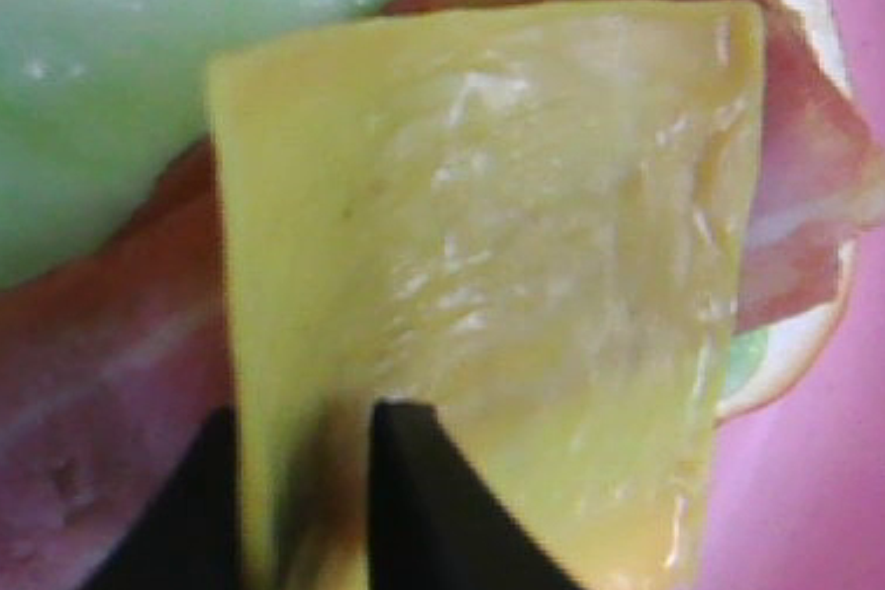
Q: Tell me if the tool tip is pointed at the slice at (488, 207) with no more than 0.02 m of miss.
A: nope
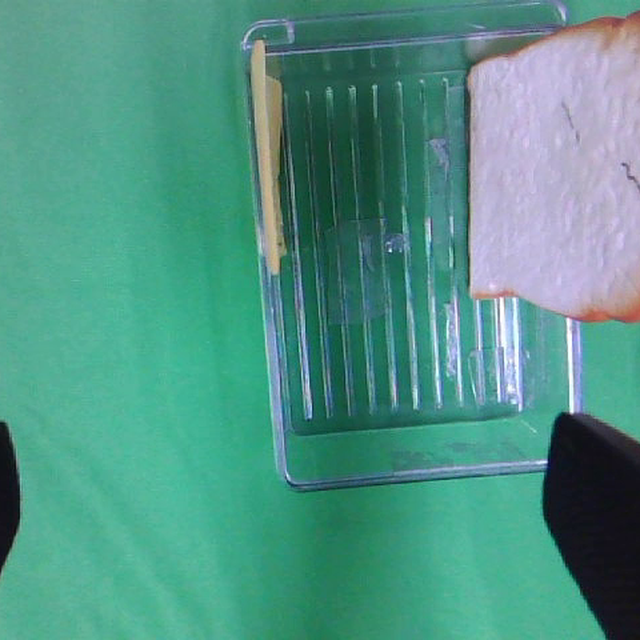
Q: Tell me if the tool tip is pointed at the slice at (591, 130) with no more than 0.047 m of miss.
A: nope
